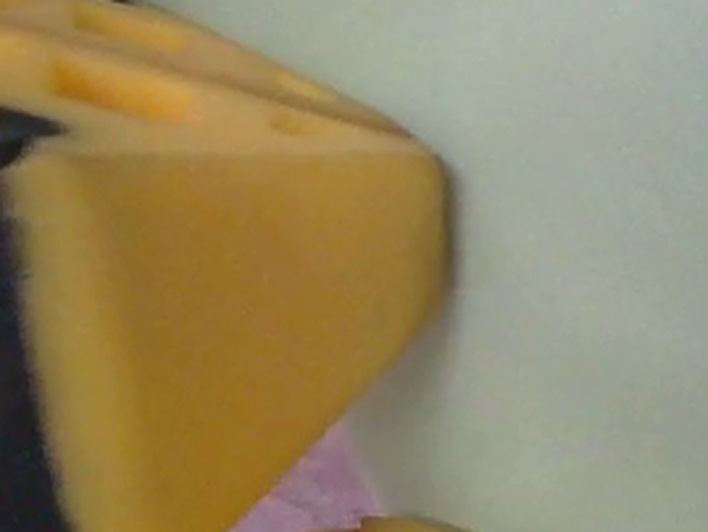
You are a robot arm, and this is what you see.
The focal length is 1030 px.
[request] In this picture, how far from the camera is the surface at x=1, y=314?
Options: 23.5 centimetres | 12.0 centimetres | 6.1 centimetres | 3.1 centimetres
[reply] 6.1 centimetres
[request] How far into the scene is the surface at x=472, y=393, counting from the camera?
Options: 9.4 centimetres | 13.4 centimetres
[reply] 9.4 centimetres
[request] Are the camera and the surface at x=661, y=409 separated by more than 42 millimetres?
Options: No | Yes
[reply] Yes
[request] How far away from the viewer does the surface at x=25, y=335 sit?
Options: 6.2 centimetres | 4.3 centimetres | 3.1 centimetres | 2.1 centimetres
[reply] 6.2 centimetres
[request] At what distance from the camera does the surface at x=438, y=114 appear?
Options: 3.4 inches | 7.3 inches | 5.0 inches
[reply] 3.4 inches
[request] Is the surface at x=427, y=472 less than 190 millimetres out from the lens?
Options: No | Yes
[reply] Yes
